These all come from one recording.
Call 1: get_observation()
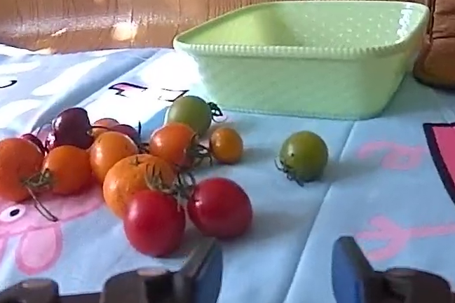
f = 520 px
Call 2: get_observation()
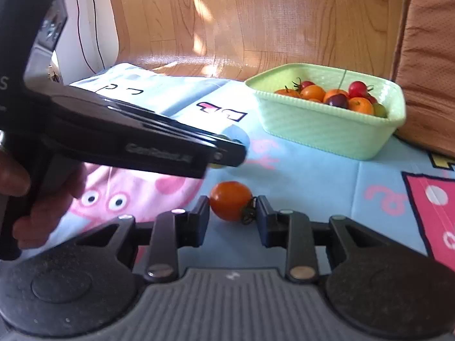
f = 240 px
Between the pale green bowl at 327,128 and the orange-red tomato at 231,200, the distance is 122 millimetres.
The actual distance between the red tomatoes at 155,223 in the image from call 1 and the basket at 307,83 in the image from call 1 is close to 154 millimetres.
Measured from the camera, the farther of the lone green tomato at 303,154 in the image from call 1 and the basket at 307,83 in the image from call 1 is the basket.
